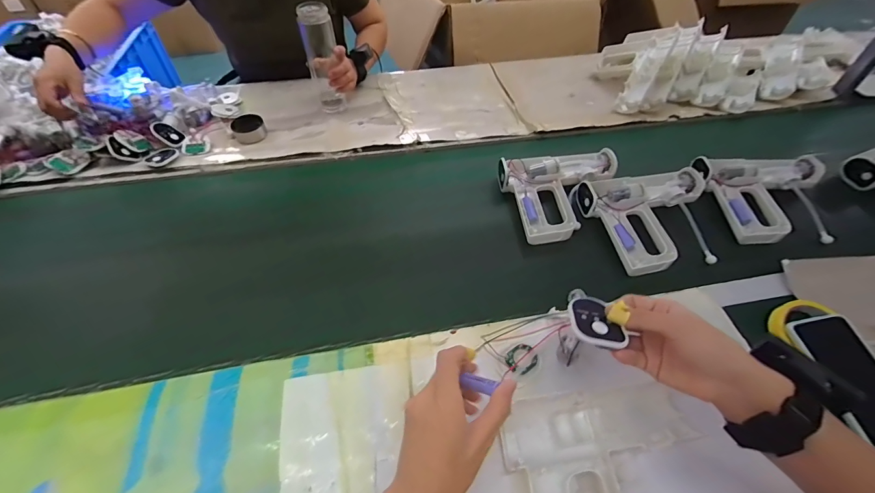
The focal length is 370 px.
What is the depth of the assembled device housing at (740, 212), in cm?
63.4
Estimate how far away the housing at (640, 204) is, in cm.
60.9
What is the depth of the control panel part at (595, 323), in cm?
34.6
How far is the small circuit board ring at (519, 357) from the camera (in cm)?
45.6
